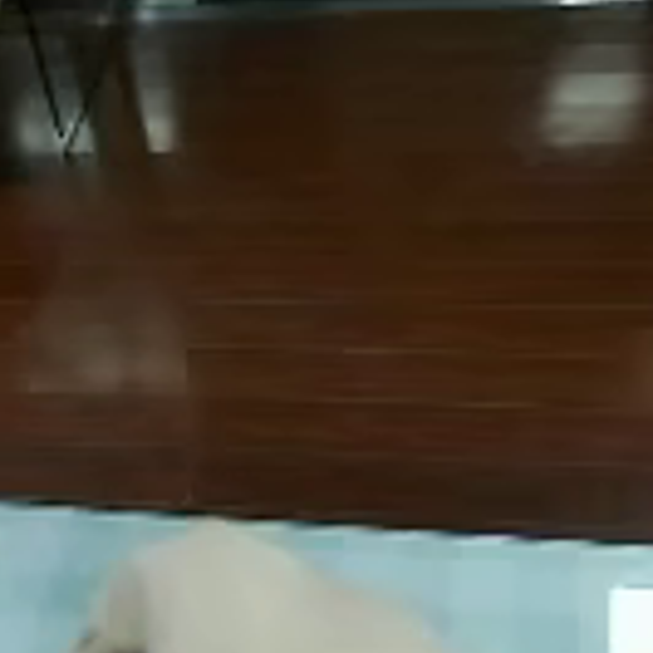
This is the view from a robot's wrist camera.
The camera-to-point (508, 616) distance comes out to 69.2 centimetres.
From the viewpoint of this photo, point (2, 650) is 69.8 centimetres away.
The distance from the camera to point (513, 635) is 68.3 centimetres.
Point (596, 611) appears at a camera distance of 69.2 centimetres.
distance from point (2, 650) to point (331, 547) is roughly 22.8 centimetres
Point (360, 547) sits 74.2 centimetres from the camera.
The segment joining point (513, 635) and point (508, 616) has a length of 1.4 centimetres.
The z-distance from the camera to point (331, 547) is 74.3 centimetres.
